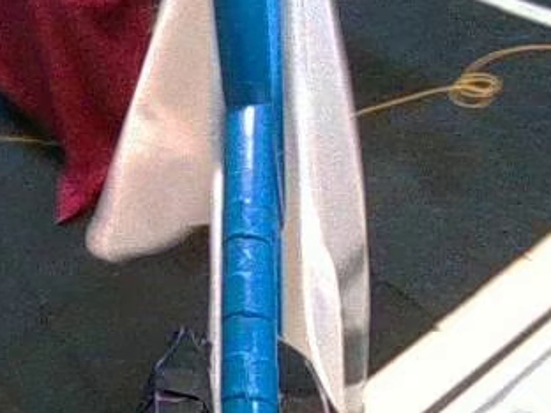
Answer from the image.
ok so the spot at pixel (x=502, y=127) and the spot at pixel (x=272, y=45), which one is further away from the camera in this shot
the spot at pixel (x=502, y=127)
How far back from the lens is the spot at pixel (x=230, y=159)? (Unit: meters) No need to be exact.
approximately 0.10 metres
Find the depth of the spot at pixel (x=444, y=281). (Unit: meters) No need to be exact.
approximately 1.01 metres
